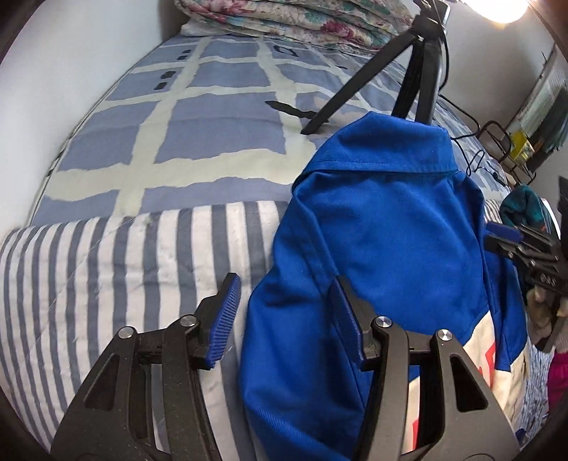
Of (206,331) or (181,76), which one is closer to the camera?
(206,331)

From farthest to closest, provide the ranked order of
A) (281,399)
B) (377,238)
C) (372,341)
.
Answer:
(377,238)
(281,399)
(372,341)

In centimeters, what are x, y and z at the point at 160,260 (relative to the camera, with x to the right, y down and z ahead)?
(-7.3, 2.2, 11.3)

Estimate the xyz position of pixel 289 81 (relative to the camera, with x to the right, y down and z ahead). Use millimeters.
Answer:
(7, -232, 300)

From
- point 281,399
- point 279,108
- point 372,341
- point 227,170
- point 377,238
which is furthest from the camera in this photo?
point 279,108

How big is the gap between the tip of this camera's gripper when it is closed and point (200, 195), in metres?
0.083

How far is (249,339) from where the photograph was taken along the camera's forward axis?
0.111 meters

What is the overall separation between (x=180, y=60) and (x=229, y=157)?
0.360 metres

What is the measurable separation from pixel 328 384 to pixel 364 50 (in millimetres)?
922

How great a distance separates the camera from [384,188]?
0.432 ft

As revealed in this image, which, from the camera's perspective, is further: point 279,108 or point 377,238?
point 279,108

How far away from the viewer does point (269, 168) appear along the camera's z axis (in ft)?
0.569

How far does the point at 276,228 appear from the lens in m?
0.142

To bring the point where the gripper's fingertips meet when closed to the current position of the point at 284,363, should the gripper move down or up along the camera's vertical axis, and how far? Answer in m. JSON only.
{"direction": "down", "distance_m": 0.044}

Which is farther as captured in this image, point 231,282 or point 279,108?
point 279,108

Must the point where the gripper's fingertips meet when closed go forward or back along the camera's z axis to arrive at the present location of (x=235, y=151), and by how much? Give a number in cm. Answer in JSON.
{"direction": "forward", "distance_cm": 4.9}

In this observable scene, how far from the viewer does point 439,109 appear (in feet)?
1.754

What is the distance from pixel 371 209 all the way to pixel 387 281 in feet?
0.149

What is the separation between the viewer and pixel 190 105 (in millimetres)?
221

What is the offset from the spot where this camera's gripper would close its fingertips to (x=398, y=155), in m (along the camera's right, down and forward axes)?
(0.081, -0.083, 0.004)

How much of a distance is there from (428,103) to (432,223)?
4.04 inches

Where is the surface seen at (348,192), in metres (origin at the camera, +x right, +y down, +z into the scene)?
(0.039, -0.019, 0.128)

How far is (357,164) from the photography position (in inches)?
5.04

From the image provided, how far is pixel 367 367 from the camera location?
0.062m

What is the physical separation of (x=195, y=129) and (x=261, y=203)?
12.0cm

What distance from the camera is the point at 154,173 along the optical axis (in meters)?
0.153

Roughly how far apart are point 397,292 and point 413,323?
0.084 feet
